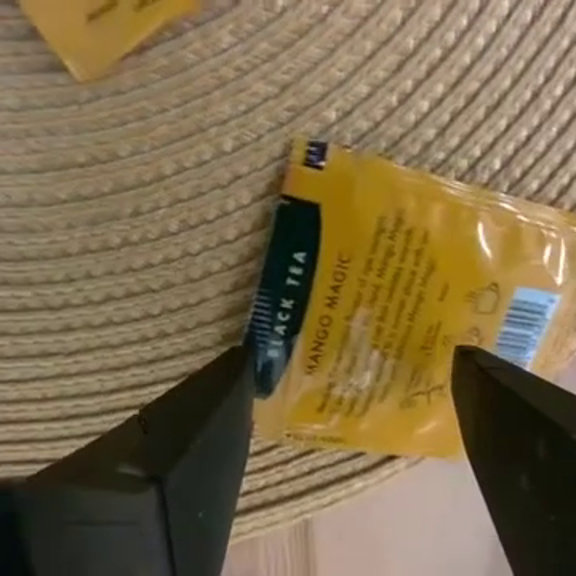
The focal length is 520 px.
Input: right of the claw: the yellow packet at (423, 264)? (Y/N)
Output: Y.
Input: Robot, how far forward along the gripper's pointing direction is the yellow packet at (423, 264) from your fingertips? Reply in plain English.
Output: Estimated 0.6 cm.
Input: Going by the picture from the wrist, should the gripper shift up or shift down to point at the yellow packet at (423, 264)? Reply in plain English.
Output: Shift up.
